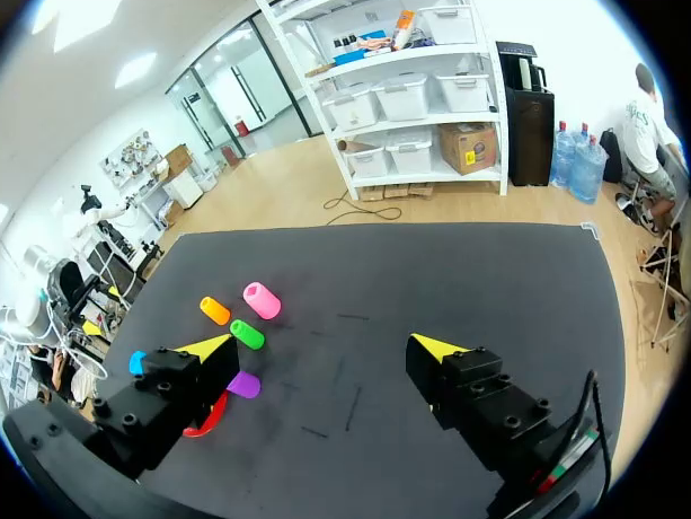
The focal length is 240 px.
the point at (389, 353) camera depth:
267 millimeters
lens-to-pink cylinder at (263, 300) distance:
340 millimeters
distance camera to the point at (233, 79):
2709 millimeters
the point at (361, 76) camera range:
1325 millimeters
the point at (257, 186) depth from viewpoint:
2679 millimeters
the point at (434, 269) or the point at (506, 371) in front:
The point at (506, 371)
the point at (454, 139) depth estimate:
1160 millimeters
